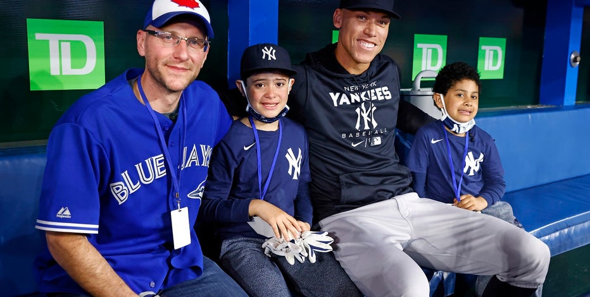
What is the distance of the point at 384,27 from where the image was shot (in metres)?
2.19

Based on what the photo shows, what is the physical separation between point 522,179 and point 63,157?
105 inches

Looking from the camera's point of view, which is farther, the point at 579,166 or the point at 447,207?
the point at 579,166

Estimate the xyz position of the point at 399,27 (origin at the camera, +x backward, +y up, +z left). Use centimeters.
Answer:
(-334, 72, -63)

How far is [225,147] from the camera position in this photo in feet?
6.28

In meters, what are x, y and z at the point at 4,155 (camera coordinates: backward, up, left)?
(-1.80, -0.02, 0.94)

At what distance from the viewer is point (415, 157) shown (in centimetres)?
240

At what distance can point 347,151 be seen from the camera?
7.11 feet

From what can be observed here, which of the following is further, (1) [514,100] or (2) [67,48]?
(1) [514,100]

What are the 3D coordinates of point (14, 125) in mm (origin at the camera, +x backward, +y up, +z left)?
(-2125, 88, 1065)

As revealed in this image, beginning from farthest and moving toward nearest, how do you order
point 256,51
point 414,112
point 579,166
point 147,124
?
point 579,166 > point 414,112 > point 256,51 > point 147,124

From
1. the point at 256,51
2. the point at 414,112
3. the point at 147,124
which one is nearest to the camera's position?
the point at 147,124

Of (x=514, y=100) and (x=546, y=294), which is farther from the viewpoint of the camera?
(x=514, y=100)

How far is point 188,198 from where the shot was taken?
1654 mm

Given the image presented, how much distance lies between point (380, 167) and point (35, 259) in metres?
1.28

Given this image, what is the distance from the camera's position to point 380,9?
6.84ft

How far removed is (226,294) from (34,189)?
2.43 ft

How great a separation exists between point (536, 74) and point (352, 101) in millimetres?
2587

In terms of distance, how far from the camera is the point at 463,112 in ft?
7.84

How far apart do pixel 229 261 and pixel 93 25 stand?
1.11 metres

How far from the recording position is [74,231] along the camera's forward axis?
4.41 ft

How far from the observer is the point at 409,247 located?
2146mm

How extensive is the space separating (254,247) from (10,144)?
103 cm
